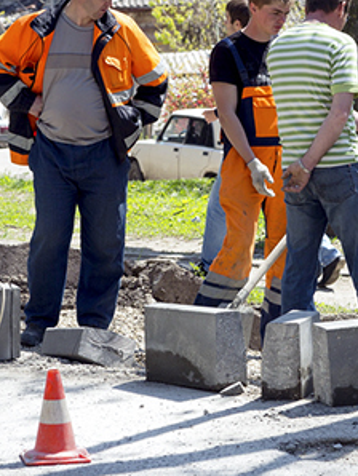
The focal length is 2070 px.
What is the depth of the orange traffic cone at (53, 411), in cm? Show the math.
Edge pixels: (50, 368), (84, 463)
Real size ≈ 37.3 cm
Size in the image = √((84 - 50)² + (463 - 368)²) = 101 px
Depth = focal length × real size / size in the image = 2070 × 37.3 / 101 = 764.5 cm
